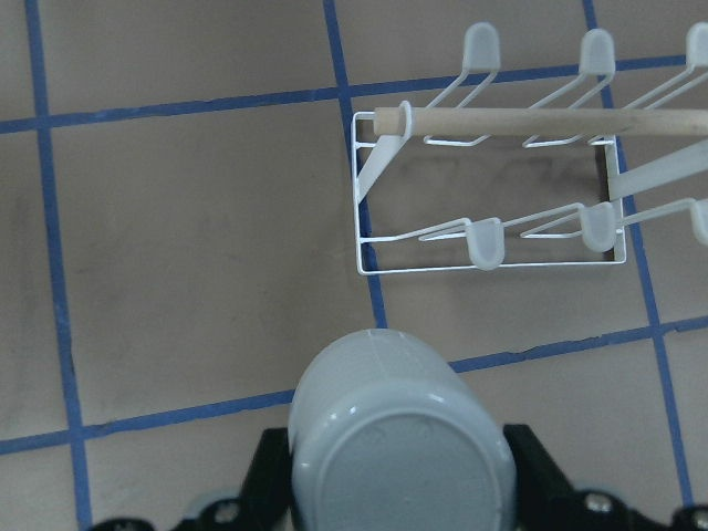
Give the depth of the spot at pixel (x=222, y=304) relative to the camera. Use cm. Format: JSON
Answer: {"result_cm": 40.2}
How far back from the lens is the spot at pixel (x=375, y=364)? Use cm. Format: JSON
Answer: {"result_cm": 15.1}
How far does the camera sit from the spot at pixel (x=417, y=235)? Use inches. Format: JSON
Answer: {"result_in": 16.7}
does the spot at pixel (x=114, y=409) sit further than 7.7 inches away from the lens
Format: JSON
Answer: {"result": true}
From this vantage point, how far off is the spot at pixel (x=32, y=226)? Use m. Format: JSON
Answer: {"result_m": 0.390}
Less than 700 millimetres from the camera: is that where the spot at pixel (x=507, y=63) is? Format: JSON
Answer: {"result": true}
